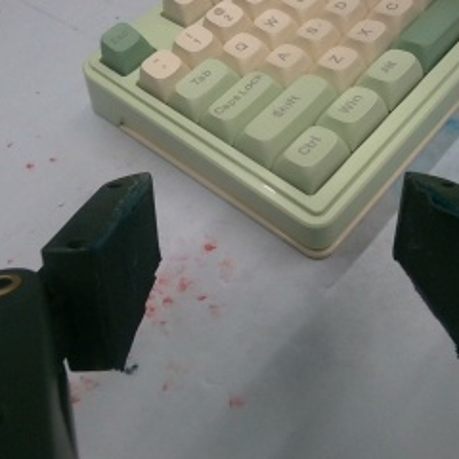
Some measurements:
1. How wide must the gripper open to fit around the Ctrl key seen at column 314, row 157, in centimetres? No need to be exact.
Best guess: 2 cm.
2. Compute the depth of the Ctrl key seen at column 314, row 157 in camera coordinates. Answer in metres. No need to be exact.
Looks like 0.14 m.
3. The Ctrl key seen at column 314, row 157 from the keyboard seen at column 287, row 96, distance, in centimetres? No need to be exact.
I get 3 cm.
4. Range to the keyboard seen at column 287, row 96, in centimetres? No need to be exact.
It's roughly 15 cm from the lens.
